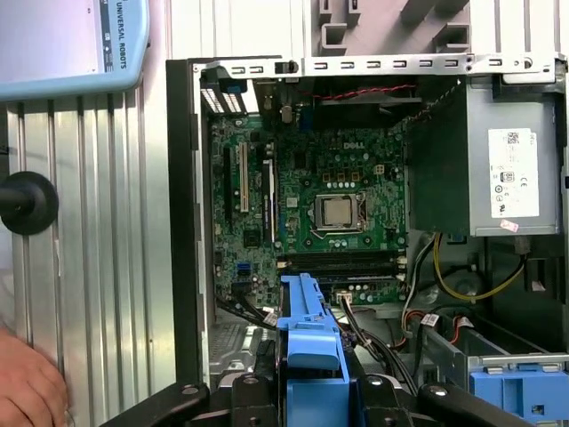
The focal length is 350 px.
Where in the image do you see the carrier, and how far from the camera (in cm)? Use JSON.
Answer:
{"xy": [307, 330], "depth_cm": 13.3}

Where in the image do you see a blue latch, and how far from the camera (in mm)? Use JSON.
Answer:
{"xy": [520, 391], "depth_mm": 296}

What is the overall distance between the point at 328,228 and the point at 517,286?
0.219m

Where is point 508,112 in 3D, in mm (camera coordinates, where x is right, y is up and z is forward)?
(197, 92, 306)

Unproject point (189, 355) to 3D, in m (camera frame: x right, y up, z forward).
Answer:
(-0.078, -0.114, 0.289)

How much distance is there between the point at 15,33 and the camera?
0.435 meters

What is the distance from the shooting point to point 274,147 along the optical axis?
1.237ft

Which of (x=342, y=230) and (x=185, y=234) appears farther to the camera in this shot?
(x=342, y=230)

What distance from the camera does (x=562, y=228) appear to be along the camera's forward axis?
0.305 meters

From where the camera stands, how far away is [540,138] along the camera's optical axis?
305 mm

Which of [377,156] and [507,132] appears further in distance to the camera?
[377,156]

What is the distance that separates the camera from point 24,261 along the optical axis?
46.1cm

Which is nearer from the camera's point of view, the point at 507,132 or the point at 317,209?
the point at 507,132

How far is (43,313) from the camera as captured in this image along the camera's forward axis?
46.1cm

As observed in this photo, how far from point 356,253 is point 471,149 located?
0.187 meters

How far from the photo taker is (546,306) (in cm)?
33.6

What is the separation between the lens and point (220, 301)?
16.23 inches

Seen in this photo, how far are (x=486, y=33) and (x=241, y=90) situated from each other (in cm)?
36.4

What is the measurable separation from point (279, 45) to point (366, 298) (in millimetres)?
345
